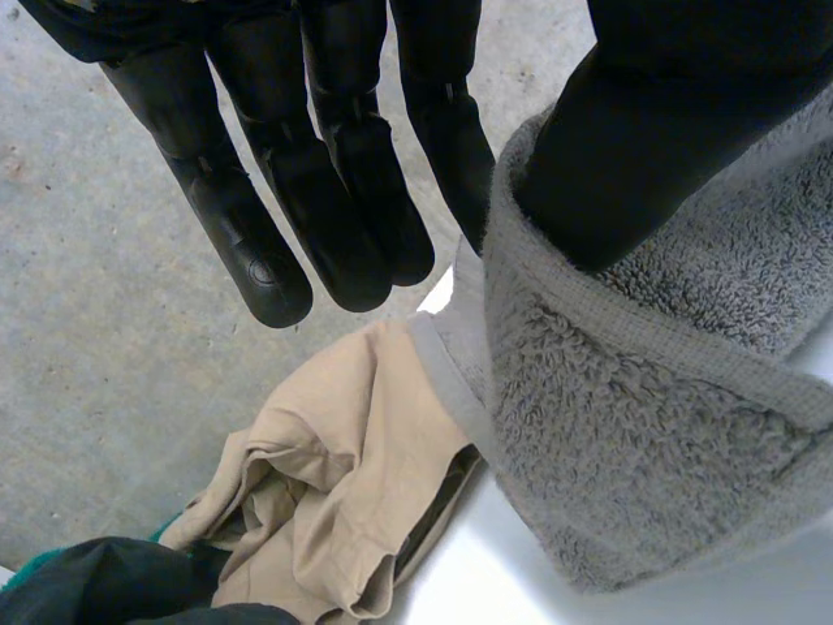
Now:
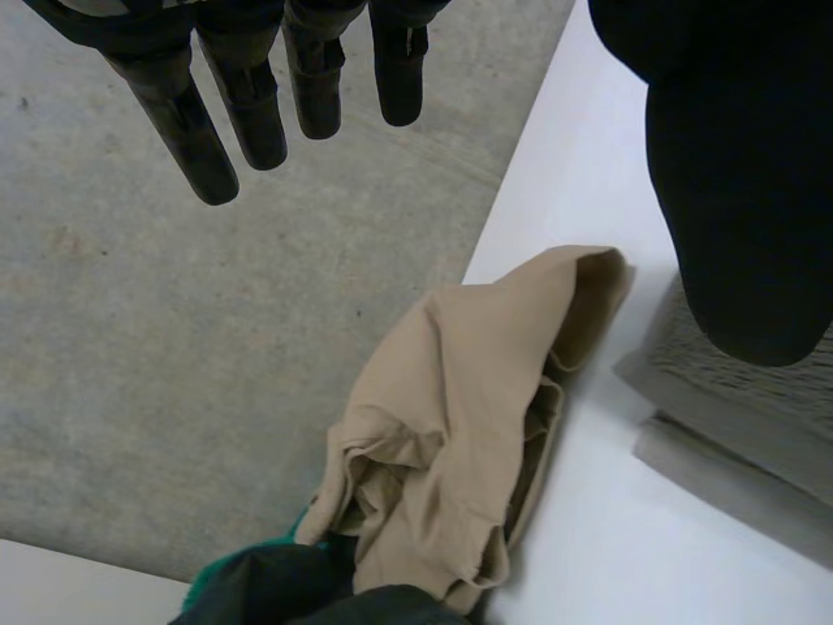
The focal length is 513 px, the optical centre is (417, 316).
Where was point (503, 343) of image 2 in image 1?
[442, 377]
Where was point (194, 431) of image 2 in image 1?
[81, 401]
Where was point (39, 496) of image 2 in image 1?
out of view
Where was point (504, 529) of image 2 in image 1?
[396, 563]
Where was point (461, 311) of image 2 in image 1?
[404, 343]
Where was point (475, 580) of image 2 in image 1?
[354, 608]
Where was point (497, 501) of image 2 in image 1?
[398, 530]
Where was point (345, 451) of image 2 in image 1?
[248, 451]
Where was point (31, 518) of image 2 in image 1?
out of view
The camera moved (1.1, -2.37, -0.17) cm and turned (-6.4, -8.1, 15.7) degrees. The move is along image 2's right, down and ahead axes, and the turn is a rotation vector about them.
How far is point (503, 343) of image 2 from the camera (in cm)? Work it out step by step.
Same point in image 1: (442, 377)
Lens distortion: small
Corrected for the turn = (442, 377) rotated by (6.4, 8.1, -15.7) degrees = (523, 302)
Disparity in y = 302 - 343 = -41 px
Pixels from centre = 302 - 316 = -14 px
Depth = (focal length * move down - pixels from centre * move ahead) / disparity = (513 * (-2.37) - (-14) * (-0.17)) / (-41) = (-1215.81 - 2.38) / (-41) = -1218.19 / (-41) = 29.7 cm
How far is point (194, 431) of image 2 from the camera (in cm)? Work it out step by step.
Same point in image 1: (81, 401)
Lens distortion: small
Corrected for the turn = (81, 401) rotated by (6.4, 8.1, -15.7) degrees = (205, 410)
Disparity in y = 410 - 431 = -21 px
Pixels from centre = 410 - 316 = 94 px
Depth = (focal length * move down - pixels from centre * move ahead) / disparity = (513 * (-2.37) - 94 * (-0.17)) / (-21) = (-1215.81 - (-15.98)) / (-21) = -1199.83 / (-21) = 57.1 cm
